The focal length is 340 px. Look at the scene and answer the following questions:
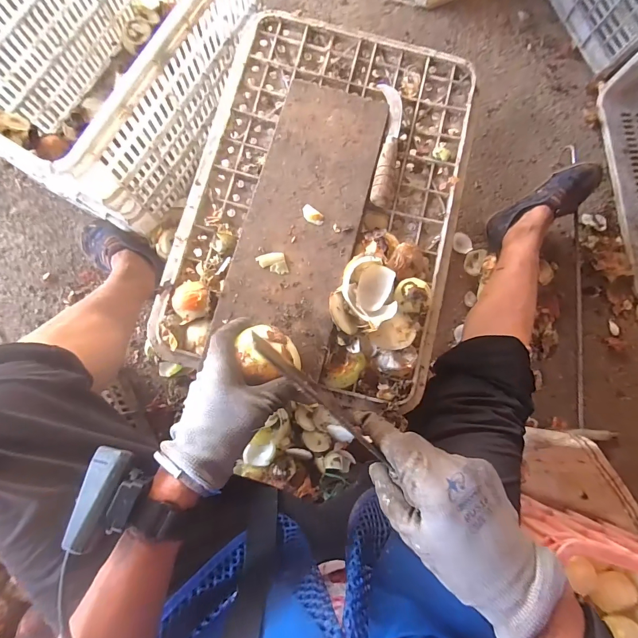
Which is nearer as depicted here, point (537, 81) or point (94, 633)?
point (94, 633)

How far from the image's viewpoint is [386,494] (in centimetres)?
25.9

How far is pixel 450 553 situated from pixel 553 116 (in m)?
0.940

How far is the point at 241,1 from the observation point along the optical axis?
0.554 m

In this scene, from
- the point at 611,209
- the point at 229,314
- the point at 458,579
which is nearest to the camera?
the point at 458,579

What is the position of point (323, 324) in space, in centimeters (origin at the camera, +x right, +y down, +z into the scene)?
(0.5, 0.6, 39.7)

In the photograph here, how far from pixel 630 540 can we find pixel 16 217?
1.584 metres

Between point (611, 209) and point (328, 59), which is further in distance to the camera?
point (611, 209)

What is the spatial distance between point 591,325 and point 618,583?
0.443m

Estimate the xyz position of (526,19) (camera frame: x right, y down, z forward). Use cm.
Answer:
(48.0, -69.0, 79.2)

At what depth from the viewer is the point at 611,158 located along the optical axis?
0.754 m

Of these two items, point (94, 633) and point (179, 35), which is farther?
point (179, 35)

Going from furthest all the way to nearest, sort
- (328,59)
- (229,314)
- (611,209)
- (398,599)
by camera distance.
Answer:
(611,209), (328,59), (229,314), (398,599)

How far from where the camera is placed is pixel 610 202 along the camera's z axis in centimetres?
75.1

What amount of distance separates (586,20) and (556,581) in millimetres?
1058

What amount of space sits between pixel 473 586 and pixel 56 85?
3.189 feet

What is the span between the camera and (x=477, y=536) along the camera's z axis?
22.1 cm

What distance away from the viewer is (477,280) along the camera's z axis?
0.698m

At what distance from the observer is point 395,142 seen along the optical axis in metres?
0.439

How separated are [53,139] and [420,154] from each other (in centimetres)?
73.1

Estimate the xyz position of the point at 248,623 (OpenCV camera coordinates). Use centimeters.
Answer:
(-5.6, 24.2, 27.3)

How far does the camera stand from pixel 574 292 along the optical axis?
0.698 m

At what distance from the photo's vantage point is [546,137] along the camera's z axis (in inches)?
30.55
